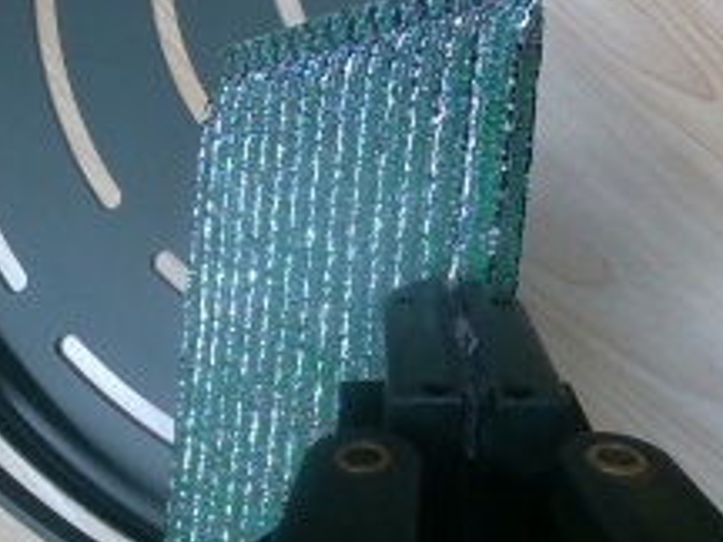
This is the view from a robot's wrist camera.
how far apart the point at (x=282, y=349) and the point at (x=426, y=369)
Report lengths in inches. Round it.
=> 3 in
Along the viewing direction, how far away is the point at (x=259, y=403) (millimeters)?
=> 165 mm
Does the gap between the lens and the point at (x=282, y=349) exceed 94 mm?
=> yes
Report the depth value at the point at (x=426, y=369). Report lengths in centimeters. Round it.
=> 9 cm
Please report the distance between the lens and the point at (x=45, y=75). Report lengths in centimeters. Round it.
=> 25 cm
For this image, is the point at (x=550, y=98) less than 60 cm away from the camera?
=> yes
